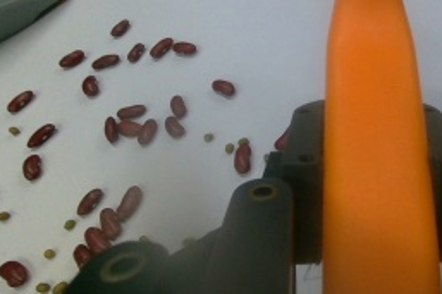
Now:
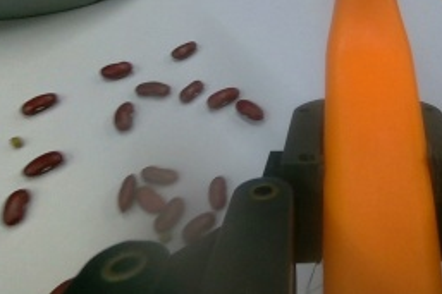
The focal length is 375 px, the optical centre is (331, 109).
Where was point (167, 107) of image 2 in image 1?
[122, 69]
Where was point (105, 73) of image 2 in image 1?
[63, 64]
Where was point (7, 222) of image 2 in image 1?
[30, 179]
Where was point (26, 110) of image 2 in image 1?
[12, 109]
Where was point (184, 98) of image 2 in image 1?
[132, 59]
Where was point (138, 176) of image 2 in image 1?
[116, 119]
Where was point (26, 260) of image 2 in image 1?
[54, 195]
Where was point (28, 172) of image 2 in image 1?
[30, 145]
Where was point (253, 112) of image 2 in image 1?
[188, 48]
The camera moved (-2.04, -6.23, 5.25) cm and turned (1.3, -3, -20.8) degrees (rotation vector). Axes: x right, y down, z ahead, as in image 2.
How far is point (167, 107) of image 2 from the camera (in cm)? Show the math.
In image 1: (122, 69)
Lens distortion: small
Without the rotation = (122, 69) rotated by (-1.3, 3, 20.8) degrees = (173, 12)
Parallax in y = 12 - 107 = -95 px
Pixels from centre = 12 - 109 = -97 px
Depth = (focal length × move down - pixels from centre × move ahead) / parallax = (375 × (-6.23) - (-97) × 5.25) / (-95) = (-2336.25 - (-509.25)) / (-95) = -1827 / (-95) = 19.2 cm
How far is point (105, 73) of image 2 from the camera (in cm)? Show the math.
In image 1: (63, 64)
Lens distortion: small
Without the rotation = (63, 64) rotated by (-1.3, 3, 20.8) degrees = (123, -11)
Parallax in y = -11 - 73 = -84 px
Pixels from centre = -11 - 109 = -120 px
Depth = (focal length × move down - pixels from centre × move ahead) / parallax = (375 × (-6.23) - (-120) × 5.25) / (-84) = (-2336.25 - (-630)) / (-84) = -1706.25 / (-84) = 20.3 cm
